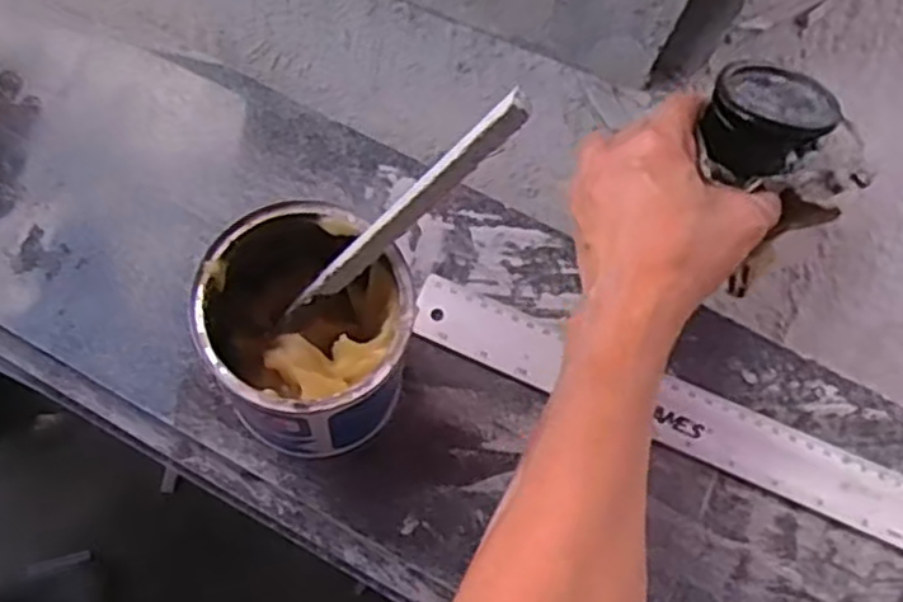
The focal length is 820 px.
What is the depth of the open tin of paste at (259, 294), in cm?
42.5
